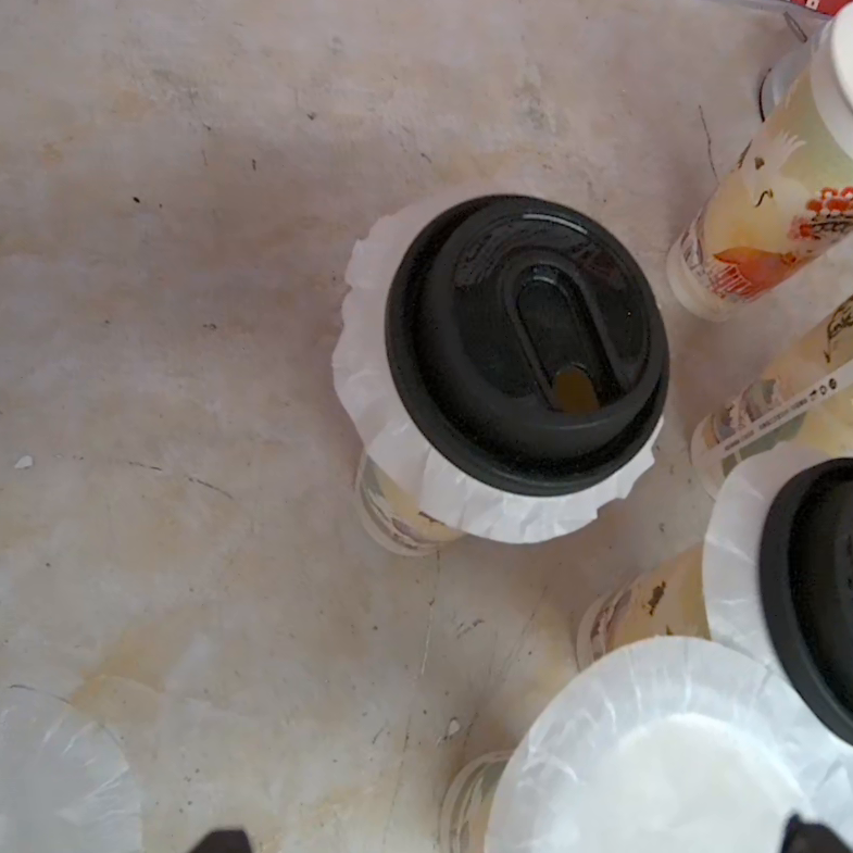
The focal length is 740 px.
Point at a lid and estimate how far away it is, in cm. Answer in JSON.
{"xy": [528, 351], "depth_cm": 20.2}
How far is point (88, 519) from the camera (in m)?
0.323
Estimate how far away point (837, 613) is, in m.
0.208
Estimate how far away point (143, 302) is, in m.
0.360
